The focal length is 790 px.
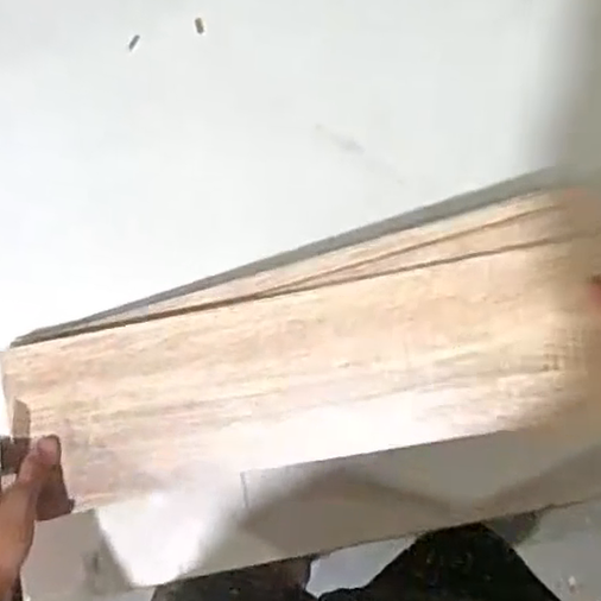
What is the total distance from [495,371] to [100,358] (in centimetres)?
32.6

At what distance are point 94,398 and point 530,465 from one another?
1.286 ft

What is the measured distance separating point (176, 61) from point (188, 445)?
0.367 metres

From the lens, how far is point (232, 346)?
645 mm

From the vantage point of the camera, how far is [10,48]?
2.525 ft

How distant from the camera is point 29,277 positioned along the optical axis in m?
0.762

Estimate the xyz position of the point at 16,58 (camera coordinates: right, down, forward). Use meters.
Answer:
(-0.276, -0.234, 0.771)

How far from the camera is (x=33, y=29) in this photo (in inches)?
30.41

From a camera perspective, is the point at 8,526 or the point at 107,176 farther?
the point at 107,176

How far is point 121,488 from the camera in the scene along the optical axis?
27.02 inches

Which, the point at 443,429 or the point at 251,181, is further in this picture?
the point at 251,181

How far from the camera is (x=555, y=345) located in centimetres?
59.9

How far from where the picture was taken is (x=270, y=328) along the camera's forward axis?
64.4 cm

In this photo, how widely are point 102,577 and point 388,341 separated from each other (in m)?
0.361

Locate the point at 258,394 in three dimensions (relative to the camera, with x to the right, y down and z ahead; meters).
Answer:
(-0.035, 0.079, 0.660)

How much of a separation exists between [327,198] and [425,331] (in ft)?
0.653

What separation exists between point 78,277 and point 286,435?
0.859 ft

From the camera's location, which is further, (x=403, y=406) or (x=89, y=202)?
(x=89, y=202)

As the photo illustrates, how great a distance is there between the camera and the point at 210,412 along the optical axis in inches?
26.19

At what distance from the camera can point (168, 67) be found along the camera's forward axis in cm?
76.6

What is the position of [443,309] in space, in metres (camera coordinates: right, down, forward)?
(0.113, 0.007, 0.619)
